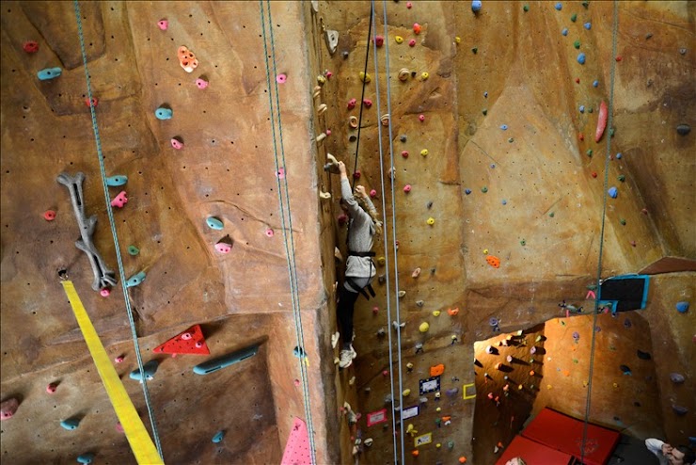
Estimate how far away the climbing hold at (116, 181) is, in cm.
289.8
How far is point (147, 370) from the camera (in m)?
3.32
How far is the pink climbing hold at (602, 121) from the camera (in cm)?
478.1
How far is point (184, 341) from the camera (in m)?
3.46
